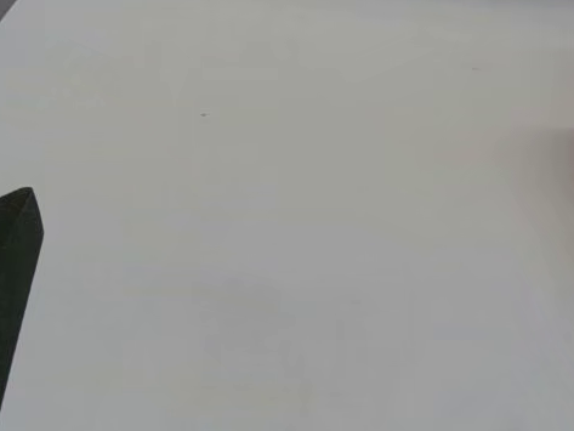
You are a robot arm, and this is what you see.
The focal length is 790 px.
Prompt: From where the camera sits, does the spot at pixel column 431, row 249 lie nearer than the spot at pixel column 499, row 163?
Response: yep

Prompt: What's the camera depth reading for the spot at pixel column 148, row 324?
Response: 14.9 inches

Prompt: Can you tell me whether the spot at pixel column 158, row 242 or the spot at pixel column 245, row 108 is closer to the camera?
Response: the spot at pixel column 158, row 242

